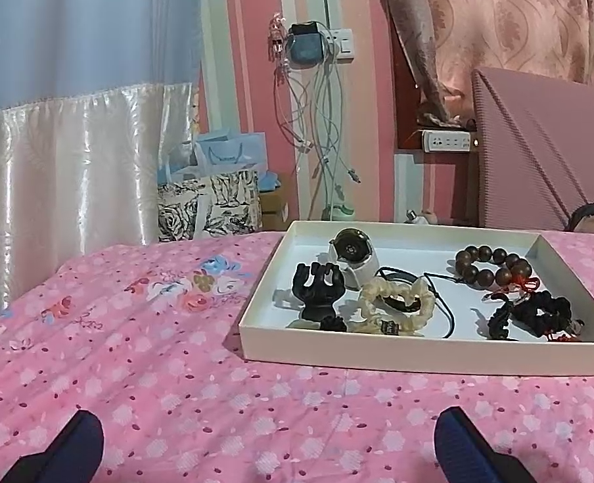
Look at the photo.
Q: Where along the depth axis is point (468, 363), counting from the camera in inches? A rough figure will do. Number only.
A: 11
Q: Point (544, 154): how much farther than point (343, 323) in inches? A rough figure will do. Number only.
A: 27
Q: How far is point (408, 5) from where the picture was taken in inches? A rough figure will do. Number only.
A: 36
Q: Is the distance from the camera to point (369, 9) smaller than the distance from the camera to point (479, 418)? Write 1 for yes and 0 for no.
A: 0
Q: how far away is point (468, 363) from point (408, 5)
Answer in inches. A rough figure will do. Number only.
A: 39
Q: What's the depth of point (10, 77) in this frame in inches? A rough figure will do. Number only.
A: 15
